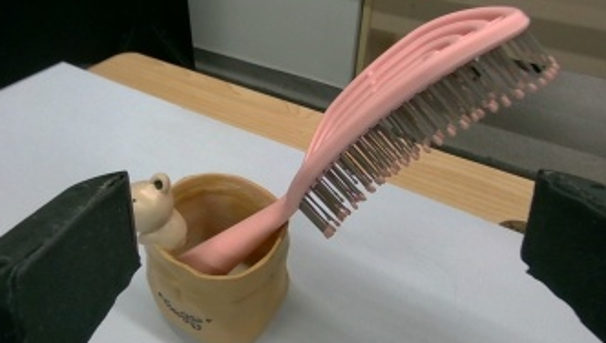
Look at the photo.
Where in the image do you see the pink hairbrush, and how far from the camera (in cm)?
x=418, y=99, 14 centimetres
What is the distance between the camera and the spot at pixel x=389, y=314?
26 centimetres
Does the photo show a tan cup? Reply YES or NO.
YES
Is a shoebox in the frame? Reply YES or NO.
NO
